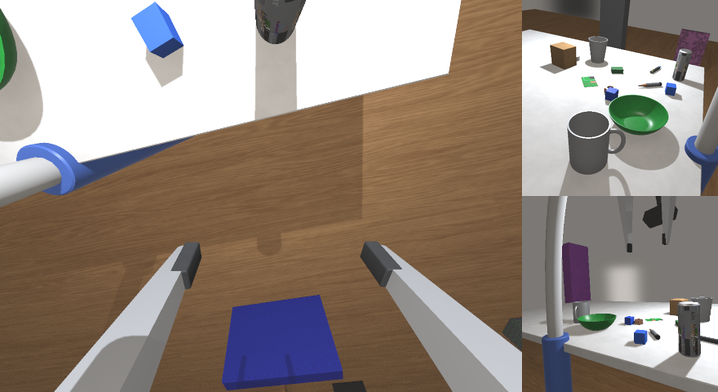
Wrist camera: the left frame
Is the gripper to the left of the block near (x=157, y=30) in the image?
No
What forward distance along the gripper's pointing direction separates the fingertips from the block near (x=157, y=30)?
22.1cm
